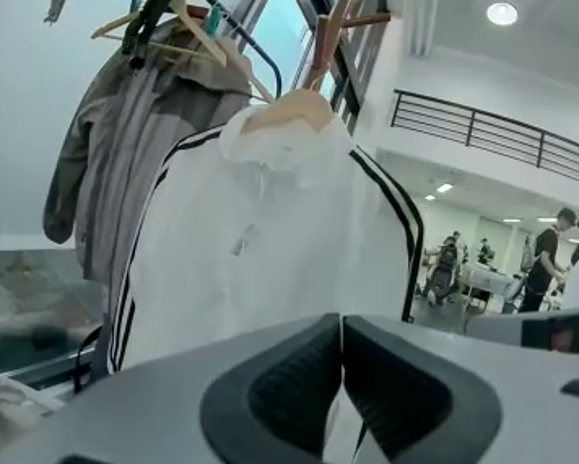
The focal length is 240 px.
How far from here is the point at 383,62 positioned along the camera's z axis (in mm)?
3205

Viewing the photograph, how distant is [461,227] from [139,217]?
560.8 centimetres

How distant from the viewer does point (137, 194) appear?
0.588 metres

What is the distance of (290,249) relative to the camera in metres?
0.337

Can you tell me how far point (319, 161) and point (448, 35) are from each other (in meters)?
5.395

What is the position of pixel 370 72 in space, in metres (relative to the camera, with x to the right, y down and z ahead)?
(1.204, -2.532, 3.239)

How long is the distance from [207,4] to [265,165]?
0.598 meters

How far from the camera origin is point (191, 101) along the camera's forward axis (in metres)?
0.550

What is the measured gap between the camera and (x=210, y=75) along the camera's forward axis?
1.723 feet

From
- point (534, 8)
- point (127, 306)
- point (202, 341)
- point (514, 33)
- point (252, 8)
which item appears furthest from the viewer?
point (514, 33)

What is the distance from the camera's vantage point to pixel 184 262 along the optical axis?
378 millimetres

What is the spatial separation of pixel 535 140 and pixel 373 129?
329.8cm

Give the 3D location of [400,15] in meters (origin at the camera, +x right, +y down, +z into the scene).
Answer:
(1.739, -3.656, 2.894)

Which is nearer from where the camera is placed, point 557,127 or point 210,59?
point 210,59

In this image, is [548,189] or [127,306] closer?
[127,306]

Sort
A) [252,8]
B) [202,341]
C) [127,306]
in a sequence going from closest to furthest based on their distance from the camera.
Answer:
1. [202,341]
2. [127,306]
3. [252,8]

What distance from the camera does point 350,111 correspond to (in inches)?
127.39

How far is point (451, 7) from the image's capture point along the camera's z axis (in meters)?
2.550

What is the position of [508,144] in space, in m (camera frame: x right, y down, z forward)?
(3.986, -1.546, 3.208)

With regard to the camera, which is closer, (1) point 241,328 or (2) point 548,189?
(1) point 241,328

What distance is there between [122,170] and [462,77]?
539.4cm

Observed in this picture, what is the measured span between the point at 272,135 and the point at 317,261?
0.195 metres

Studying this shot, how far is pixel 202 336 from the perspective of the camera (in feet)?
1.206
